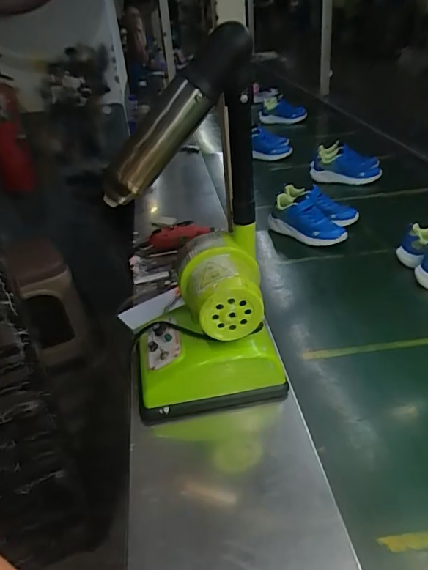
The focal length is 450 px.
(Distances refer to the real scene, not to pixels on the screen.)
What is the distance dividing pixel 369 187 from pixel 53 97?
113.7 centimetres

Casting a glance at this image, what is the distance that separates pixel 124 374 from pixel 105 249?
0.64 m

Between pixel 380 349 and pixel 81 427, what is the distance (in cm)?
112.9

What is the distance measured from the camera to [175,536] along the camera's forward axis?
558mm

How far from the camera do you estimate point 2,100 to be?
1491 mm

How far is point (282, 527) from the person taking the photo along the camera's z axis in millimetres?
553

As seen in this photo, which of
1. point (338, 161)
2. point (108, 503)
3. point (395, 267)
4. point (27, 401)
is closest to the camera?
point (27, 401)

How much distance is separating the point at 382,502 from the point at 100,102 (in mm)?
1558

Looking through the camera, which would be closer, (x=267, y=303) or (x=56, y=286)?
(x=267, y=303)

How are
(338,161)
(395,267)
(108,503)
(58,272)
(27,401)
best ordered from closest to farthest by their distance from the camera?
(27,401), (395,267), (108,503), (338,161), (58,272)

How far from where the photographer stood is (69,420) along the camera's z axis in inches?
62.76

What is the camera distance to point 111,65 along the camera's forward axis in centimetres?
154.3

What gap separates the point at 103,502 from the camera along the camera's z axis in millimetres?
1289

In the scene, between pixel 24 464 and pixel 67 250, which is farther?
pixel 67 250

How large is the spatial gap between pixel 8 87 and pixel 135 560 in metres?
1.55

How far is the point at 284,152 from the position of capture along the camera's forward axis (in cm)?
174.3

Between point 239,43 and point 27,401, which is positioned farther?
point 27,401

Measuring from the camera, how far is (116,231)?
195.6 centimetres

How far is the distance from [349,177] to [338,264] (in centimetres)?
48.0

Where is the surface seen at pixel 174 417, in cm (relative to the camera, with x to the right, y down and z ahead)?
(-6.3, 20.8, 71.5)

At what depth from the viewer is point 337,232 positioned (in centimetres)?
115.9

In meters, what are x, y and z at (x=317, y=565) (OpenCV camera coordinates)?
(0.118, 0.318, 0.516)

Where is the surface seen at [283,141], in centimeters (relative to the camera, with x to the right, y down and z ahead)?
(26.3, -54.5, 172.8)
